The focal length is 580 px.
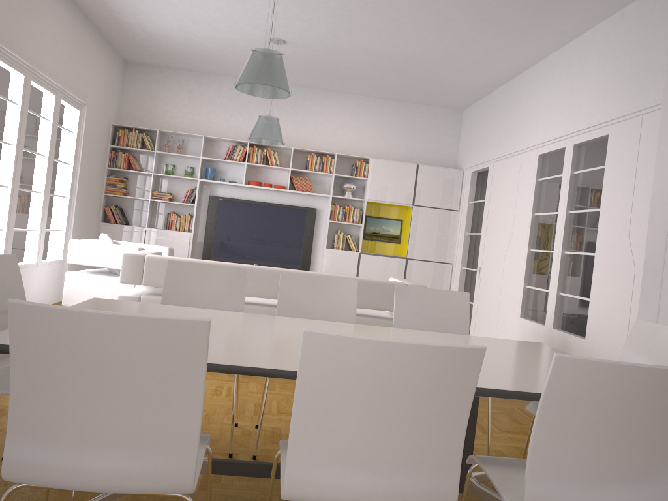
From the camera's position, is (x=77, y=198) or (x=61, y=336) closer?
(x=61, y=336)

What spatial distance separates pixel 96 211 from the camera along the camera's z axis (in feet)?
27.1

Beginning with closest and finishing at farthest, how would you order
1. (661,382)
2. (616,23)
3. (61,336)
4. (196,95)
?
(61,336)
(661,382)
(616,23)
(196,95)

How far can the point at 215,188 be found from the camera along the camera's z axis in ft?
29.3

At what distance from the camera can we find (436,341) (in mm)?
2807

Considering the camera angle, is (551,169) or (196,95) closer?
(551,169)

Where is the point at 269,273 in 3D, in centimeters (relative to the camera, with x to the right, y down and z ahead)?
(-55, 30, 493)

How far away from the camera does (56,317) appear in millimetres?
1349

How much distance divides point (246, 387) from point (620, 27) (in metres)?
4.47

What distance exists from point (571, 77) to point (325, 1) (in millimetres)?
2627

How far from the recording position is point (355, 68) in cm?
782

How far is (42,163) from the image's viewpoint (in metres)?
6.29

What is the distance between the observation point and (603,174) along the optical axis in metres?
5.24

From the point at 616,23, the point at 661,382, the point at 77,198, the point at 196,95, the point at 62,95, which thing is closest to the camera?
the point at 661,382

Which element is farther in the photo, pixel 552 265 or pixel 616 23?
pixel 552 265

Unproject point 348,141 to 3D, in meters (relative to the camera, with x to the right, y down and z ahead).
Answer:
(0.23, -1.54, 9.23)

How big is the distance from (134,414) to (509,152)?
6.57 metres

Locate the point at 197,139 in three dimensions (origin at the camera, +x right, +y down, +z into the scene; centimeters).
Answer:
(-210, -152, 889)

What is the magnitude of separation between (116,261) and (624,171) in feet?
16.3

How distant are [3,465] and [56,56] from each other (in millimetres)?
5824

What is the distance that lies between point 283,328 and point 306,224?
6364 mm

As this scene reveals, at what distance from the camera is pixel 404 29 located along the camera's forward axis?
625cm

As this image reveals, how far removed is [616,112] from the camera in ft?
16.6
